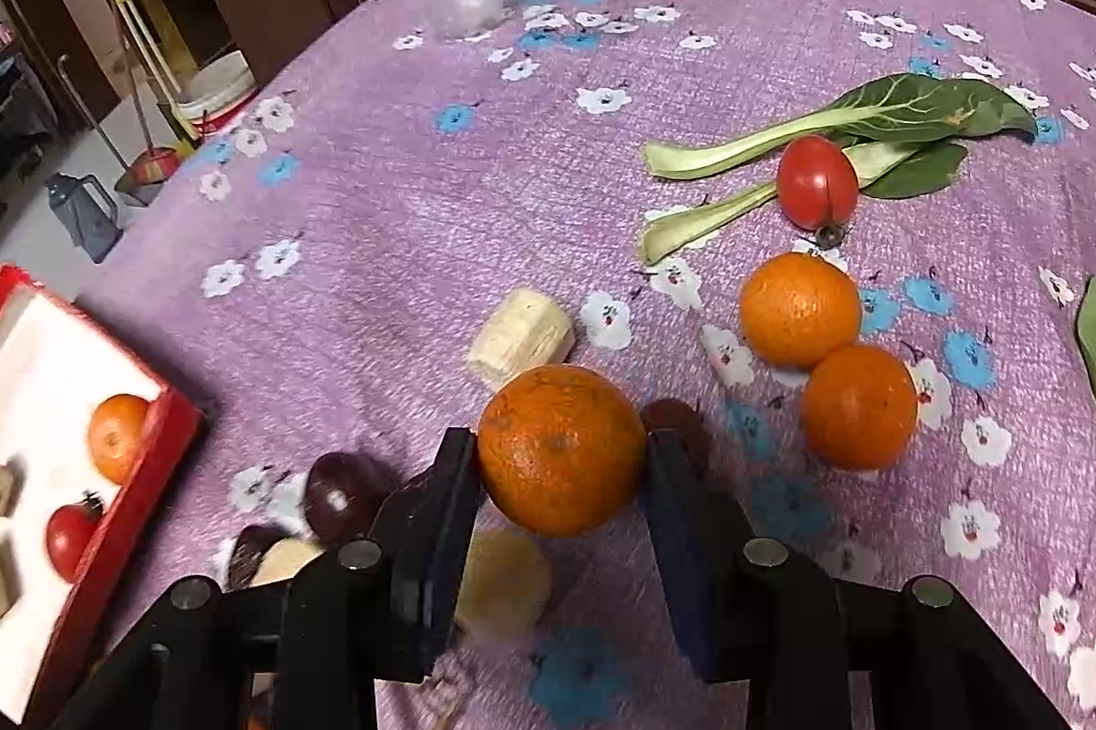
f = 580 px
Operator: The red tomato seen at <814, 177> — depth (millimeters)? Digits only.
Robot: 181
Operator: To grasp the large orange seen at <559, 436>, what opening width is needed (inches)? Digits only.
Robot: 1.3
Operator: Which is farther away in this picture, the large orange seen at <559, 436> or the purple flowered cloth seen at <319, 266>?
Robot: purple flowered cloth
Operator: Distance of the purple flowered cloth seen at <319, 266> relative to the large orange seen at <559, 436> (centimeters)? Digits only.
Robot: 15.9
